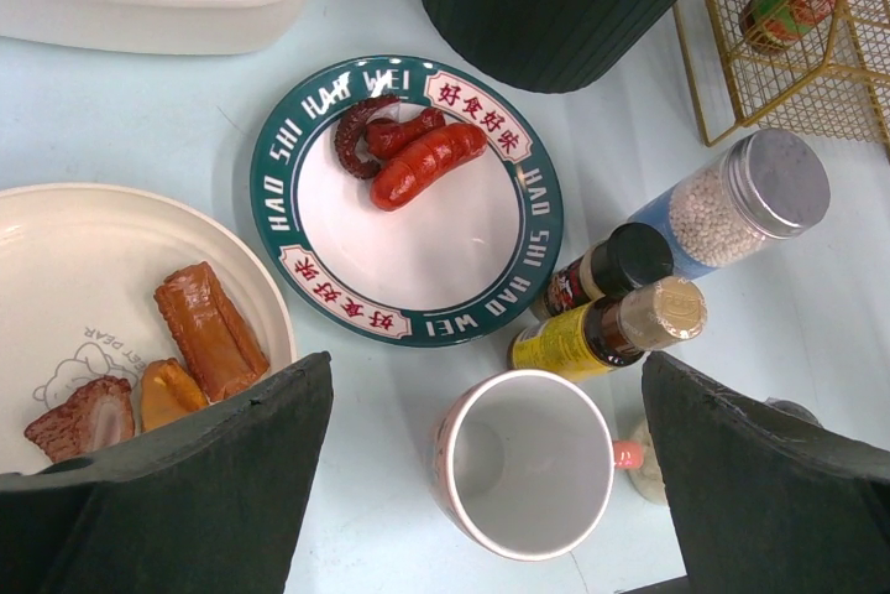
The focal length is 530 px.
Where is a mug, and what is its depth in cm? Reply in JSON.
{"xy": [527, 464], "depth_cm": 30.0}
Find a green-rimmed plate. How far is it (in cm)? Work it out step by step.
Position in the image: (273, 173)
Edge pixels: (269, 114), (542, 286)
Apparent size = sqrt((542 - 269)^2 + (286 - 114)^2) = 323 px
True size: about 19.9 cm
Depth = focal length * true size / apparent size = 530 * 19.9 / 323 = 32.7 cm
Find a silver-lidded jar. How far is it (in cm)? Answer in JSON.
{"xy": [743, 198], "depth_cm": 26.6}
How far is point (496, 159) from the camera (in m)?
0.381
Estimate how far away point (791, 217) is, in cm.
26.6
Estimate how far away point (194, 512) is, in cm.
8.0
